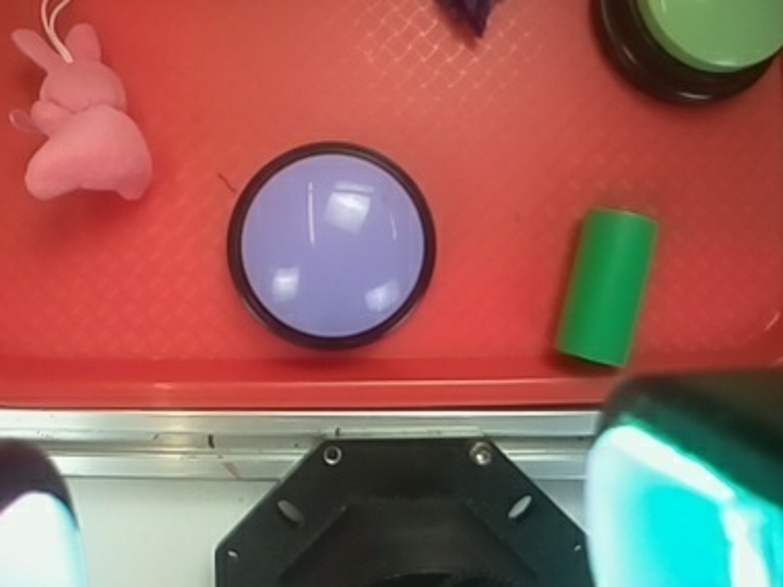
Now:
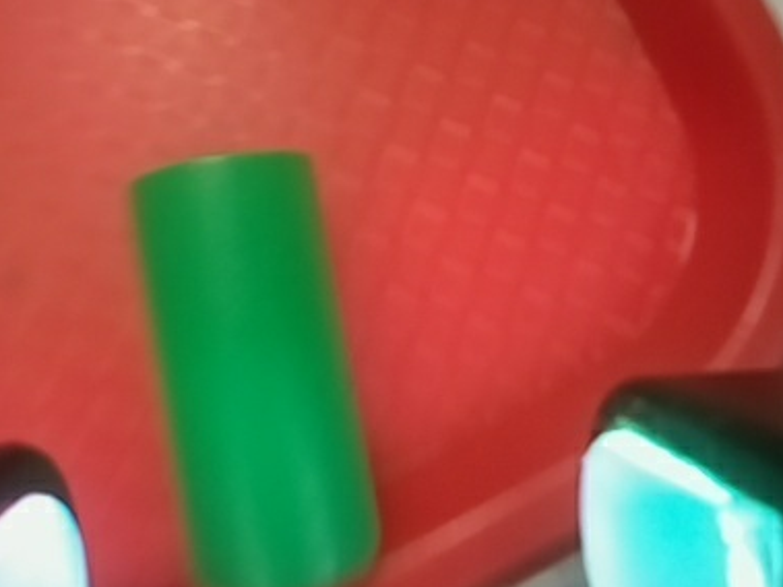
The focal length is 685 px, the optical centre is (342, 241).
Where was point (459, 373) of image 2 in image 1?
[663, 328]
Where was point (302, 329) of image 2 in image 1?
[635, 283]
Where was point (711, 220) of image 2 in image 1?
out of view
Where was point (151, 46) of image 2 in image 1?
[602, 154]
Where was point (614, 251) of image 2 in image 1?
[741, 312]
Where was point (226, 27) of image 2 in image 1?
[632, 159]
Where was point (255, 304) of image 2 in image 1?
[625, 268]
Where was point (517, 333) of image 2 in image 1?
[690, 324]
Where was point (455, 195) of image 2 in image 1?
[690, 262]
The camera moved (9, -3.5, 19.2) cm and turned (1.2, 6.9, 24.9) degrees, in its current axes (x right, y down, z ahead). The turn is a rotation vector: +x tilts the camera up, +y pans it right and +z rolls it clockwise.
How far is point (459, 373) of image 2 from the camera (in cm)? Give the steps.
Same point in image 1: (663, 328)
Lens distortion: small
Without the rotation = (663, 328) rotated by (-1.2, -6.9, -24.9) degrees = (579, 218)
Shift in y = 218 - 373 = -155 px
Pixels from centre = 218 - 241 = -23 px
Depth = (focal length * move down - pixels from centre * move ahead) / shift = (685 * (-3.5) - (-23) * 19.2) / (-155) = (-2397.5 - (-441.6)) / (-155) = -1955.9 / (-155) = 12.6 cm
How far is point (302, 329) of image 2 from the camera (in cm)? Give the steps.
Same point in image 1: (635, 283)
Lens distortion: small
Without the rotation = (635, 283) rotated by (-1.2, -6.9, -24.9) degrees = (538, 190)
Shift in x = 538 - 302 = 236 px
Pixels from centre = 538 - 342 = 196 px
Depth = (focal length * move right - pixels from centre * move ahead) / shift = (685 * 9 - 196 * 19.2) / 236 = (6165 - 3763.2) / 236 = 2401.8 / 236 = 10.2 cm
